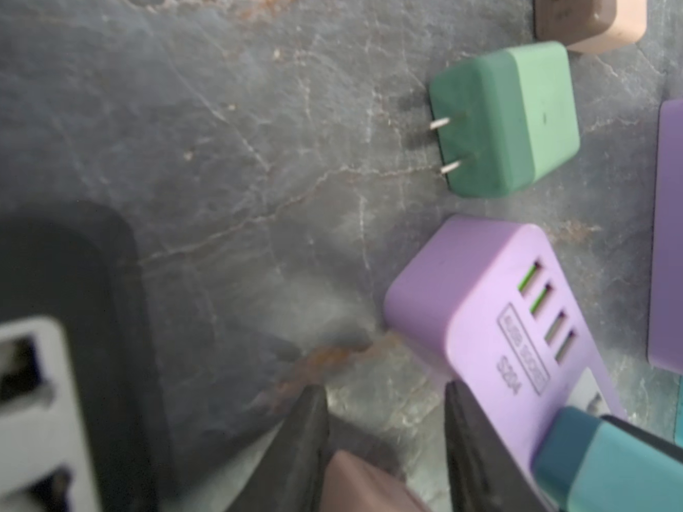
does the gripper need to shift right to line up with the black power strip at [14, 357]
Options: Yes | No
No
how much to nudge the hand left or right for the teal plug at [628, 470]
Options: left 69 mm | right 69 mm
right 69 mm
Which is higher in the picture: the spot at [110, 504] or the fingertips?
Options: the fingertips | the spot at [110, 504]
the fingertips
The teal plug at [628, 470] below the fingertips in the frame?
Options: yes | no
yes
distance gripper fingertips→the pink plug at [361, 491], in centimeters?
1.8 cm
